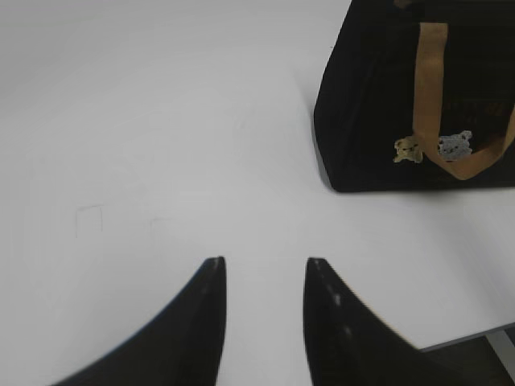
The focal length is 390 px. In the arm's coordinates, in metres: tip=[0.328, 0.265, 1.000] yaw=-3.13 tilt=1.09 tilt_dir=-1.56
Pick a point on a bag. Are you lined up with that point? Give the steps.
Bag: pixel (370, 96)
Going straight down, the gripper lands: below the picture
Offset right in the picture ≈ 0.093 m
Offset up in the picture ≈ 0.230 m
Picture right, in the arm's axes = (cos(yaw), sin(yaw)) = (cos(-3.13), sin(-3.13)) = (-1.000, -0.012)
Picture up, in the arm's axes = (-sin(yaw), cos(yaw)) = (0.012, -1.000)
Move = offset right * picture right + offset up * picture up = 0.093 * (-1.000, -0.012) + 0.230 * (0.012, -1.000) = (-0.090, -0.231) m
Goal = tip + move = (0.328, 0.265) + (-0.090, -0.231) = (0.238, 0.034) m
Length of the move = sqrt((-0.090)^2 + (-0.231)^2) = 0.248 m
Lined up (within 0.02 m)? 0.248 >= 0.02, so no
